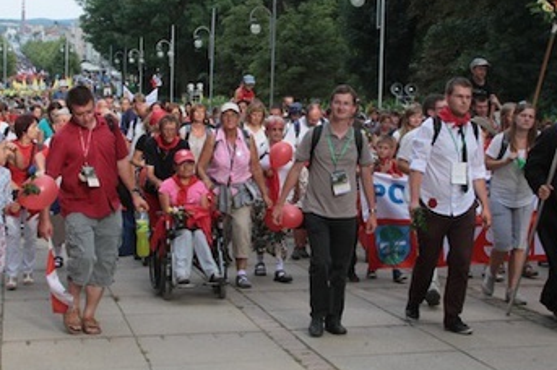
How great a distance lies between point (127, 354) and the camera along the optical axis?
28.0 ft

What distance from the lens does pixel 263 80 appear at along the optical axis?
59.1m

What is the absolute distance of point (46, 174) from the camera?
9.22 meters

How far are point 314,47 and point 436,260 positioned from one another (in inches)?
1842

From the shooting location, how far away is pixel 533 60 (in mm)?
37080

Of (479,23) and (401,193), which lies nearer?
(401,193)

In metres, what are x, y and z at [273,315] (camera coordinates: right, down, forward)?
(-0.04, 1.13, 10.19)

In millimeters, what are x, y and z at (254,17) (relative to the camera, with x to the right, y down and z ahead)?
(-1302, -8994, 62379)

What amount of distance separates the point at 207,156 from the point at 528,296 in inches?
135

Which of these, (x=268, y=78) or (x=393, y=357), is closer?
(x=393, y=357)

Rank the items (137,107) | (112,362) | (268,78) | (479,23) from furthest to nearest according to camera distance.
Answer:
(268,78)
(479,23)
(137,107)
(112,362)

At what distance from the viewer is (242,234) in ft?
39.3

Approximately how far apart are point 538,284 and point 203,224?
3688mm

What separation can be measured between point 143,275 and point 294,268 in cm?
177

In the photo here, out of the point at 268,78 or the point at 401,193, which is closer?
the point at 401,193

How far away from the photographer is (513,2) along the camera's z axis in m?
37.3

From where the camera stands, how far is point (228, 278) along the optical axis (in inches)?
490

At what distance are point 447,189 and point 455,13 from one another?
35728mm

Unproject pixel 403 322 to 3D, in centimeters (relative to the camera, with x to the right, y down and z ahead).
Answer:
(105, 115, 985)

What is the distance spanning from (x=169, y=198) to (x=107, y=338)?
2.12 m

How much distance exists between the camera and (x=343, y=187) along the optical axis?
920 centimetres

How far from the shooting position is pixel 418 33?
57.0 m

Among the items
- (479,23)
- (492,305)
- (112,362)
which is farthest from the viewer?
(479,23)
